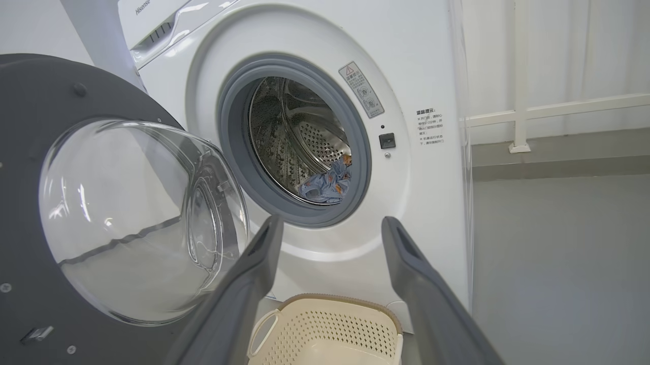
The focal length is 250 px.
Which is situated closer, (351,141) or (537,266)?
(351,141)

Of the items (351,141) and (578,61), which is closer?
(351,141)

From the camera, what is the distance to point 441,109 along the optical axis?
308 mm

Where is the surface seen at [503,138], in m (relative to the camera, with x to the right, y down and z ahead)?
(0.754, -0.182, 1.036)

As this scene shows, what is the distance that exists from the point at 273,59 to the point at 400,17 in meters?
0.20

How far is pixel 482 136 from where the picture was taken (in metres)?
1.07

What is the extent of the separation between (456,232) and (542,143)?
0.98 meters

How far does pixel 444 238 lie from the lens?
0.38m

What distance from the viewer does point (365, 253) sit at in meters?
0.47

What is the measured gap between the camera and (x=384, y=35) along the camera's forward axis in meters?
0.30

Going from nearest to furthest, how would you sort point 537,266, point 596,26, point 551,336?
point 551,336
point 537,266
point 596,26

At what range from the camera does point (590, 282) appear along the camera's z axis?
0.54 metres

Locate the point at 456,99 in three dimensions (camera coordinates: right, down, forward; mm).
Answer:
(160, -100, 299)

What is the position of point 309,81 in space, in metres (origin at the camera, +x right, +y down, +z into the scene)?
(-0.024, -0.151, 0.378)

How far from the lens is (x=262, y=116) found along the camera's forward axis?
665mm

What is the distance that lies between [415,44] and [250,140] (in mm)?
413

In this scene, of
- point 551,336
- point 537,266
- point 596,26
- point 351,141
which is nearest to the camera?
point 351,141

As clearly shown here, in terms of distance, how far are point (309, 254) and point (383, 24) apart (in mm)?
458

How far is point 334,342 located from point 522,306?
0.43 metres

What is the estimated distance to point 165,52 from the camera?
45.7 centimetres

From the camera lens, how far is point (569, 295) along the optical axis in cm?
53.2

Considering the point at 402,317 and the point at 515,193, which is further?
the point at 515,193

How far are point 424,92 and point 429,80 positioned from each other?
0.047 ft
